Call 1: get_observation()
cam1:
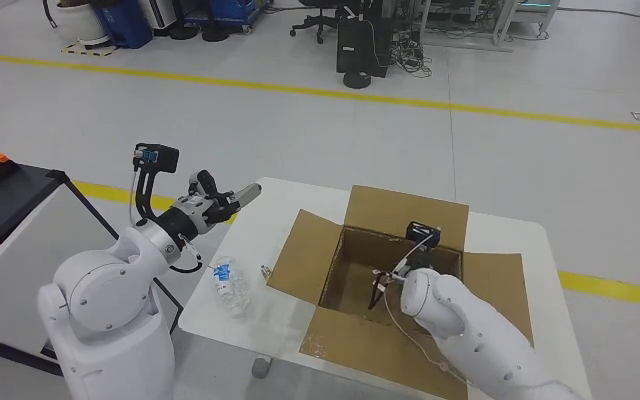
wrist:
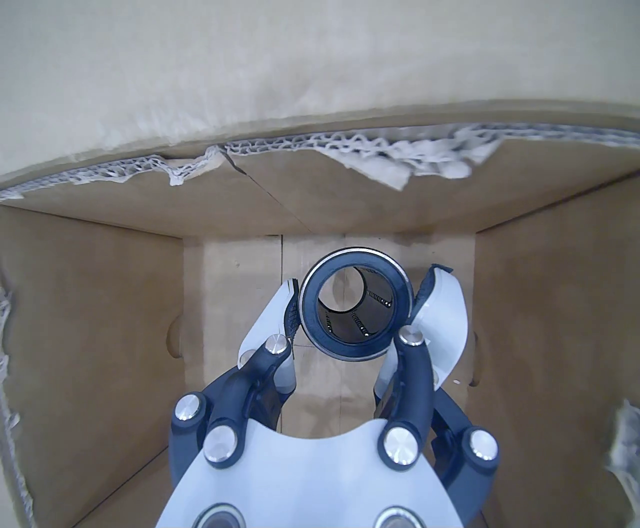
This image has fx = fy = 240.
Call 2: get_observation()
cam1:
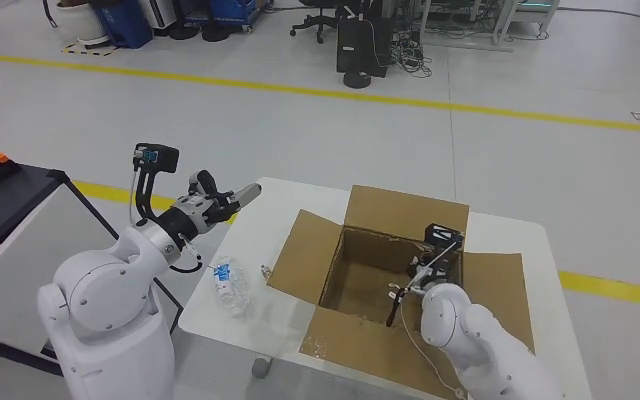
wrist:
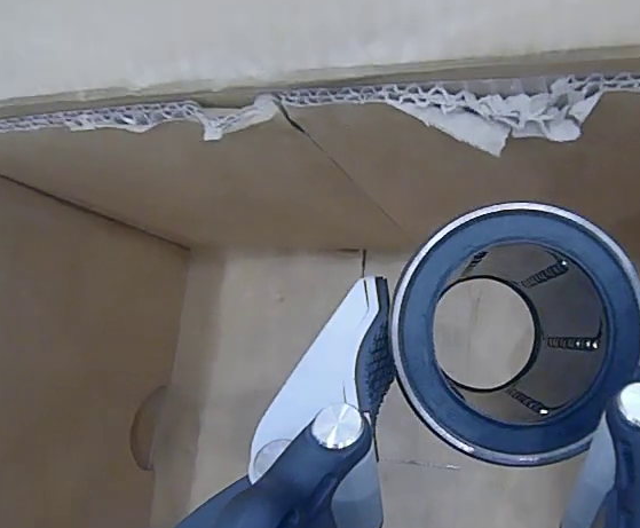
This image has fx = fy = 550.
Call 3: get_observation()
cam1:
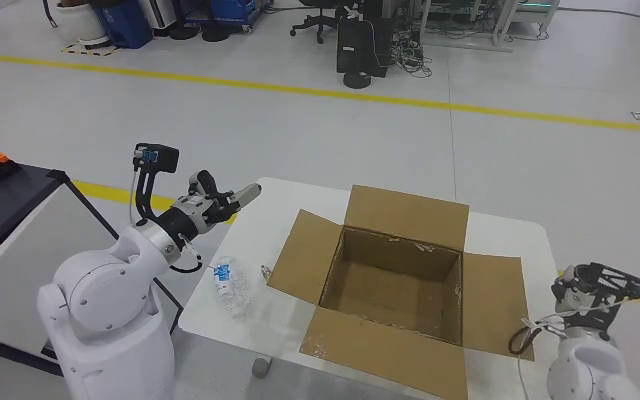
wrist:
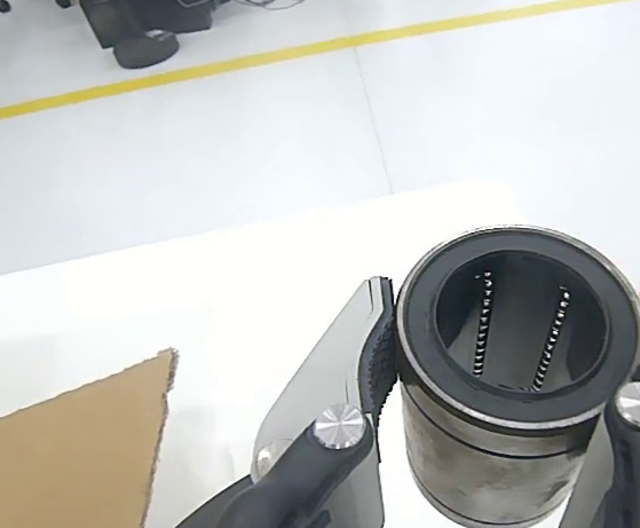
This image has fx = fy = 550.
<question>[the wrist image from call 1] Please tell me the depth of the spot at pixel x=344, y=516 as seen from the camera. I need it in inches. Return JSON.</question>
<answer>{"value_in": 1.9}</answer>
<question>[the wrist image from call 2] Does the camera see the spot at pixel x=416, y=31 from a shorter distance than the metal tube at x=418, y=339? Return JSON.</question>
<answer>{"value": false}</answer>
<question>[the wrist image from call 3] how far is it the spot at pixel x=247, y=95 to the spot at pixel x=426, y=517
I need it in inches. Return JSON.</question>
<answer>{"value_in": 71.5}</answer>
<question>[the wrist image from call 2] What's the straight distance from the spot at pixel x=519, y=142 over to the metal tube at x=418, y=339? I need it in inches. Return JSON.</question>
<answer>{"value_in": 3.0}</answer>
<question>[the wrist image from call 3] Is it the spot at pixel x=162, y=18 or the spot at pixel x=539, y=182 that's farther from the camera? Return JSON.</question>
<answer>{"value": "spot at pixel x=162, y=18"}</answer>
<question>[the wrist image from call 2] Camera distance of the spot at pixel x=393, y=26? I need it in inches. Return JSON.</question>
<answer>{"value_in": 5.4}</answer>
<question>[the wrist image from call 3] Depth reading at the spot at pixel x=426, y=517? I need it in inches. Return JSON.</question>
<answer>{"value_in": 12.6}</answer>
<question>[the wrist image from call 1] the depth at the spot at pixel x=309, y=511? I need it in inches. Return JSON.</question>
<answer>{"value_in": 1.9}</answer>
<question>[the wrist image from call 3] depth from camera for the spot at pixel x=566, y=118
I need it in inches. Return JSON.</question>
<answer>{"value_in": 58.5}</answer>
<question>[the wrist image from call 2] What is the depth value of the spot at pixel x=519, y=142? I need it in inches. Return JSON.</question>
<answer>{"value_in": 6.1}</answer>
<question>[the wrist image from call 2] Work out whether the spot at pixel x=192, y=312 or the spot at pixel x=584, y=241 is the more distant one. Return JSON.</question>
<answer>{"value": "spot at pixel x=192, y=312"}</answer>
